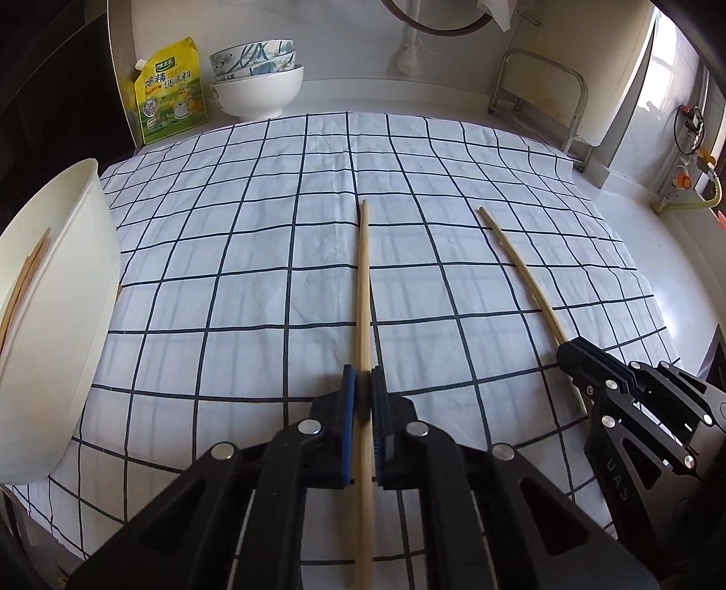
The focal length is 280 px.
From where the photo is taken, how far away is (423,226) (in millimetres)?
193

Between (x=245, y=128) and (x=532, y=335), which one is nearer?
(x=532, y=335)

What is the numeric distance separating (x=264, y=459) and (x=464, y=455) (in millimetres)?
58

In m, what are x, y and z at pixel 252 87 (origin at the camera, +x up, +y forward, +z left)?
(0.273, 0.250, 0.139)

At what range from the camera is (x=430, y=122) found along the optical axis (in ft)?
0.910

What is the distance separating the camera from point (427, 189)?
0.222 metres

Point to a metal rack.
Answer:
[582, 95]

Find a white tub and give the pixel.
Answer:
(77, 318)

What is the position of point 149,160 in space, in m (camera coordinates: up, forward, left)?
(0.192, 0.251, 0.283)

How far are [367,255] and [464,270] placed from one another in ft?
0.209

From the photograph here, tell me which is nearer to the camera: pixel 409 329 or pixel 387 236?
pixel 409 329

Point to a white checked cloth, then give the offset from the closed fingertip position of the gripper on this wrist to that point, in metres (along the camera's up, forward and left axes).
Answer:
(227,282), offset (0.049, 0.026, 0.083)

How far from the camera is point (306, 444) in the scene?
0.071 metres

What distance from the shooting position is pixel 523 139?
28.6 cm

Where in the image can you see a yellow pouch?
(170, 93)

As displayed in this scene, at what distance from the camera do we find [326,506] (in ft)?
0.312

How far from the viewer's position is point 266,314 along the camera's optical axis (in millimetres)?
146

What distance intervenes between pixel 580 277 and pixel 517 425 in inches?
5.81

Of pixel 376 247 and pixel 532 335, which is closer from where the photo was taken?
pixel 532 335

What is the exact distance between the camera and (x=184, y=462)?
97mm

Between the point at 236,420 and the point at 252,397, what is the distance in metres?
0.014
